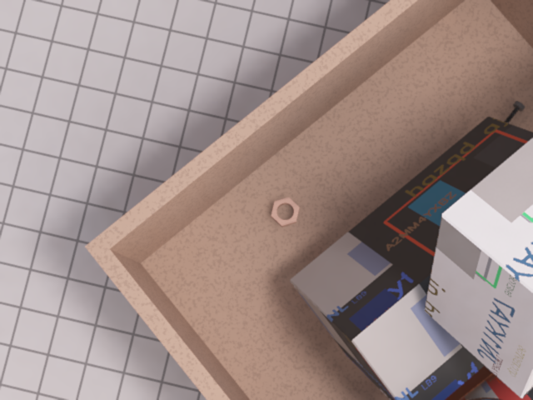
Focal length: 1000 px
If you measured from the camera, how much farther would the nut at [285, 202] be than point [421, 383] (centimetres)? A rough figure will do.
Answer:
10 centimeters
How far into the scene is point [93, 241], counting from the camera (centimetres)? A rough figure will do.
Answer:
51 centimeters
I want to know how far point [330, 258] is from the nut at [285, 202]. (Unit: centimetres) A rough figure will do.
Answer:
7 centimeters
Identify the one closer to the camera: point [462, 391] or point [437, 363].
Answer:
point [437, 363]
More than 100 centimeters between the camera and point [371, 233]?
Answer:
no
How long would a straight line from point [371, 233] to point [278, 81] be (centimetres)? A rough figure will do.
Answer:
13 centimeters
